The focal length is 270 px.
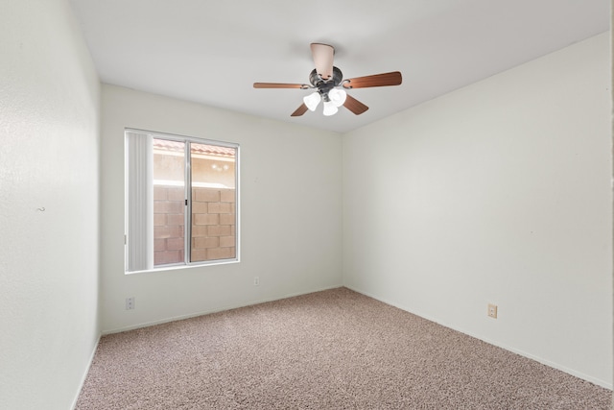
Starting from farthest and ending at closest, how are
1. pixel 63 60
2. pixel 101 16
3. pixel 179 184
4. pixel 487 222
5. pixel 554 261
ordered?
pixel 179 184 > pixel 487 222 > pixel 554 261 > pixel 101 16 > pixel 63 60

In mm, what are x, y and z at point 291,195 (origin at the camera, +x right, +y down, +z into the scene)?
(-218, -132, 3717)

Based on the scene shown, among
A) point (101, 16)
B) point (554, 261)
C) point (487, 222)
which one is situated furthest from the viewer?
point (487, 222)

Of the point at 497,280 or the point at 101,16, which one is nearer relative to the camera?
the point at 101,16

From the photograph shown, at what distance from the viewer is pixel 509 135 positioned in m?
2.31

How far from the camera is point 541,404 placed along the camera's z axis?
5.46 ft

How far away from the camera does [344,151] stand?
4168 mm

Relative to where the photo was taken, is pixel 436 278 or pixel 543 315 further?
pixel 436 278

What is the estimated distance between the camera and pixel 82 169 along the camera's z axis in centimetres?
183

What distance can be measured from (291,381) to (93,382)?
1.37 m

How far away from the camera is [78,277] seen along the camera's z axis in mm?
1696

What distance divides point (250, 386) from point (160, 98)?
2822 millimetres

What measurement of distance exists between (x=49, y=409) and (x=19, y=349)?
52cm

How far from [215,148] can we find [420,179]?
247cm

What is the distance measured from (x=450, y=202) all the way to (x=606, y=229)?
111cm

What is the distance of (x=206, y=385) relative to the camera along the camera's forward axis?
1852 millimetres

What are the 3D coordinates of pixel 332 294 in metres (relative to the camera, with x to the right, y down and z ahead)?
(0.36, 1.25, 3.78)

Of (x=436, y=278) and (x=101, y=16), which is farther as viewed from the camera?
(x=436, y=278)

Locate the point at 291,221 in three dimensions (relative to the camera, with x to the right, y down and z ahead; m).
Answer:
(-0.22, 0.22, 3.72)

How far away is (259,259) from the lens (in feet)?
11.3

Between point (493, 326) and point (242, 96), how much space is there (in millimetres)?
3256

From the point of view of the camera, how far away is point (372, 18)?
172cm

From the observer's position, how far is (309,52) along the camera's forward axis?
6.82 ft
